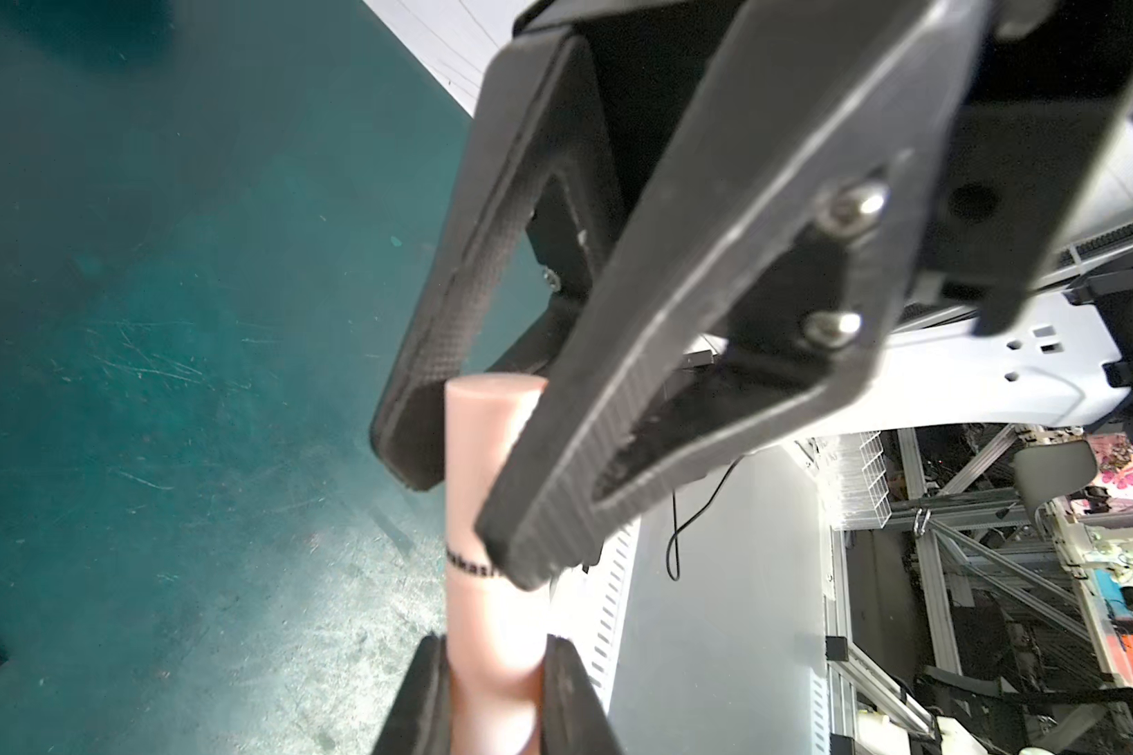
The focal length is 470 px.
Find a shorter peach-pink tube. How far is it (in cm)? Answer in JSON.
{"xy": [494, 614], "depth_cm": 8.0}
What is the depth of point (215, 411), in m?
0.284
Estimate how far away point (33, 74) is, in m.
0.276
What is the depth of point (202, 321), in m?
0.293
